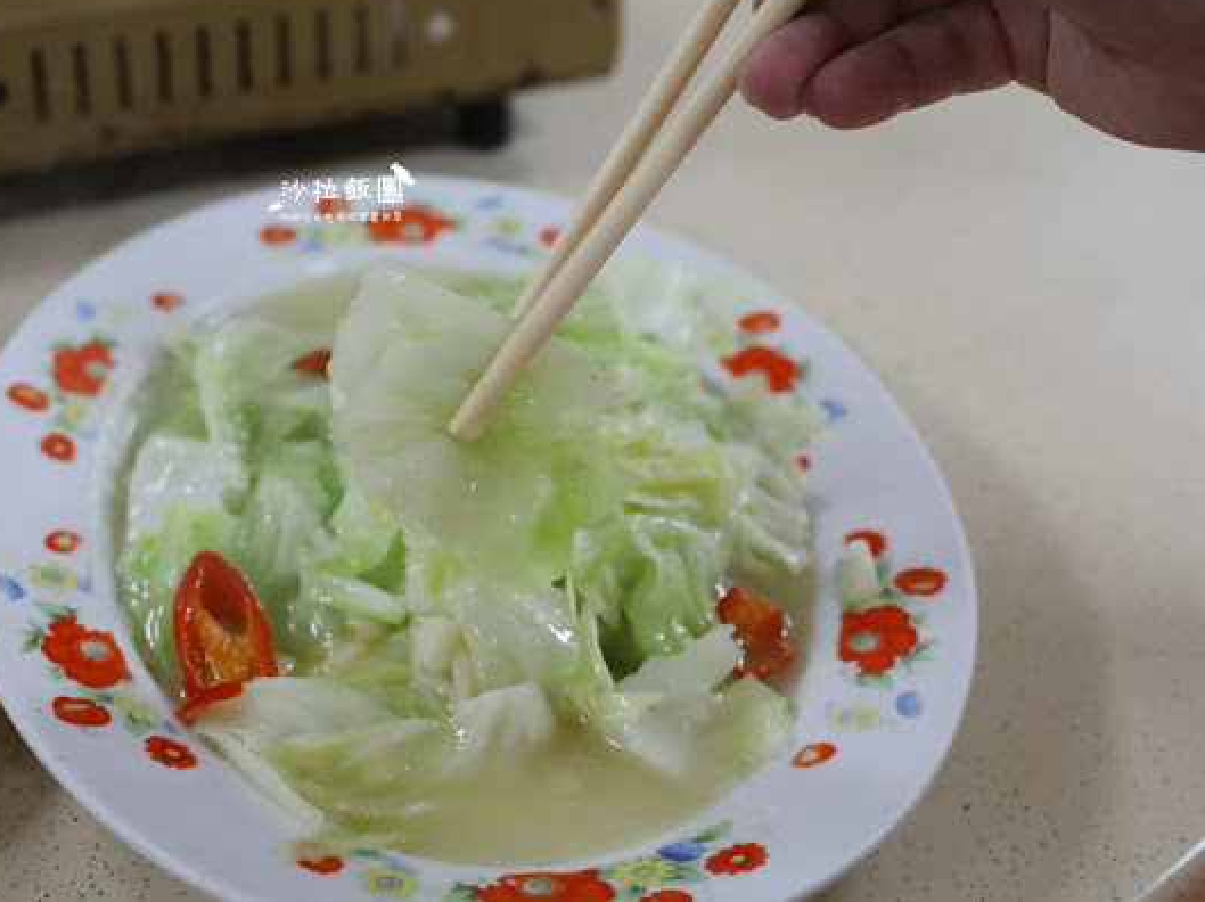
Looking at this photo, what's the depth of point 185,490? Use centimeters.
60.5 cm
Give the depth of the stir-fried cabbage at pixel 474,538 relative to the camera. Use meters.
0.535 m
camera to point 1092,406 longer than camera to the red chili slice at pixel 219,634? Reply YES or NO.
YES
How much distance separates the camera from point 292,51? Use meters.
0.730 m
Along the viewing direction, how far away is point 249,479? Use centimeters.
62.0 cm
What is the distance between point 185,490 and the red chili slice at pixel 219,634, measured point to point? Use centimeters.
5.1 cm
